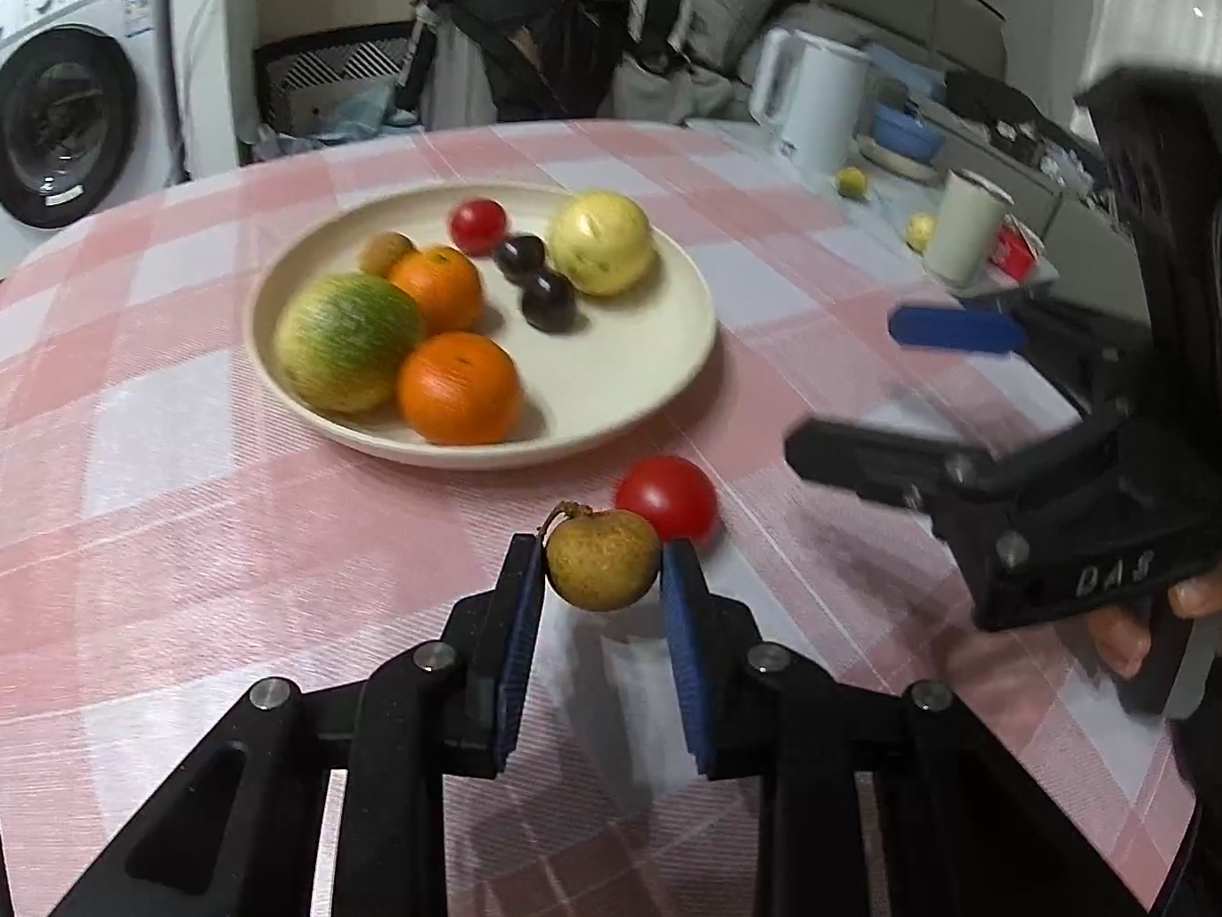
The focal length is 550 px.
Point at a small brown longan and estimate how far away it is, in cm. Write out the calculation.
Position in the image: (604, 558)
Edges: (597, 611), (607, 510)
Span in the image = √((607 − 597)² + (611 − 510)²) = 101 px
Actual span ≈ 2.3 cm
Distance from the camera = focal length × actual span / span in the image = 550 × 2.3 / 101 = 12.5 cm
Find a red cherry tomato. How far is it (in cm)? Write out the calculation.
Position in the image: (667, 498)
Edges: (630, 469), (718, 530)
Span in the image = √((718 − 630)² + (530 − 469)²) = 107 px
Actual span ≈ 3.1 cm
Distance from the camera = focal length × actual span / span in the image = 550 × 3.1 / 107 = 15.9 cm
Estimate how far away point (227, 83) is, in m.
0.818
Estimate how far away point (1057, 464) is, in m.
0.090
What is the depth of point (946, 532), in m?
0.102
